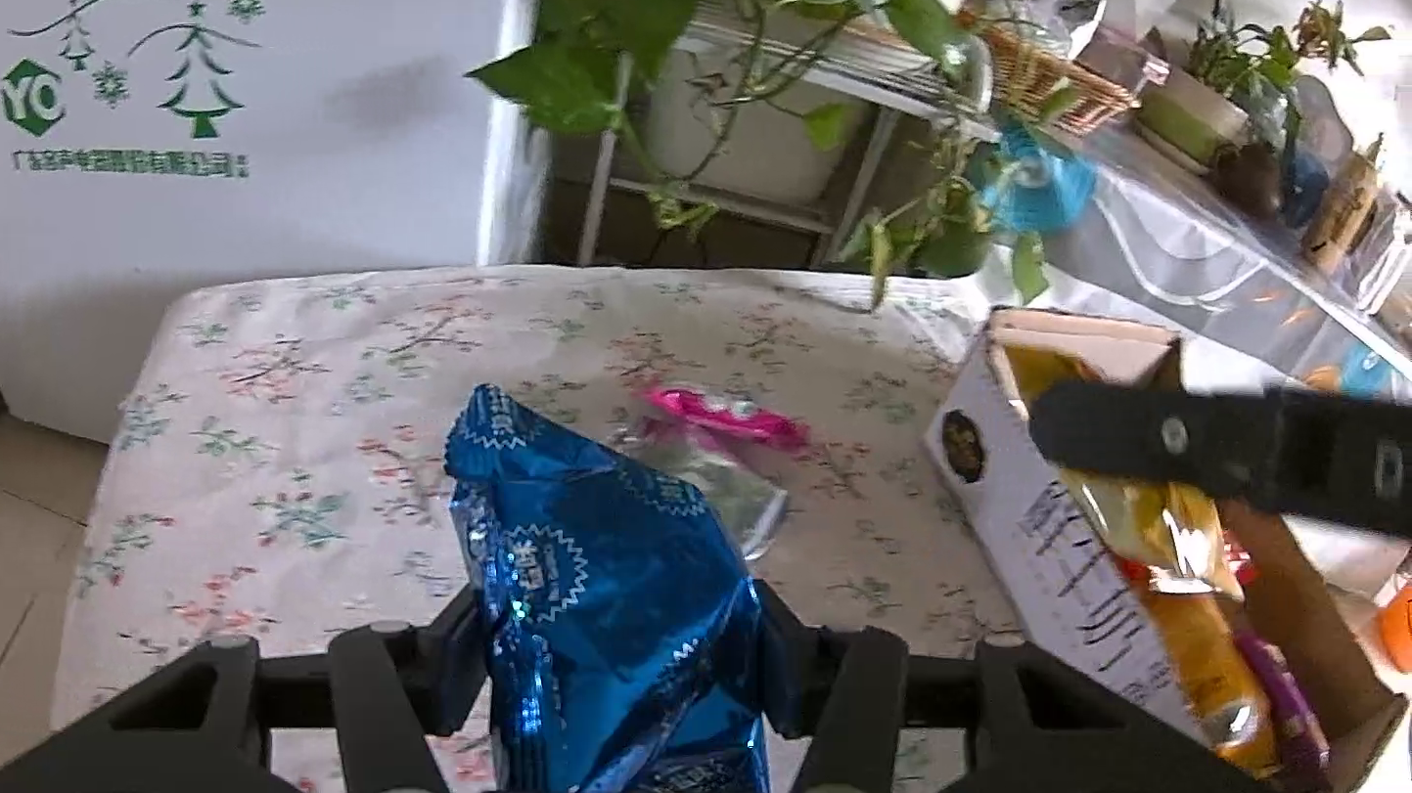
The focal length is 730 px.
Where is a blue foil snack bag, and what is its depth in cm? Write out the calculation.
Location: (606, 596)
Edge pixels: (476, 595), (759, 591)
Apparent size = sqrt((759 - 476)^2 + (595 - 591)^2) = 283 px
Actual size ≈ 4.8 cm
Distance = focal length * actual size / apparent size = 730 * 4.8 / 283 = 12.4 cm
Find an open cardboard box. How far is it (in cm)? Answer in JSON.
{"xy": [1031, 508], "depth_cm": 28.4}
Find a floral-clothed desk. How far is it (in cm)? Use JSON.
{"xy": [317, 430], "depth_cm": 31.1}
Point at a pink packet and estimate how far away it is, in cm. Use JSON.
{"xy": [723, 416], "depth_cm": 30.7}
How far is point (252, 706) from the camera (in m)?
0.078
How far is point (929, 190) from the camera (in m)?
0.439
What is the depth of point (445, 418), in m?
0.331
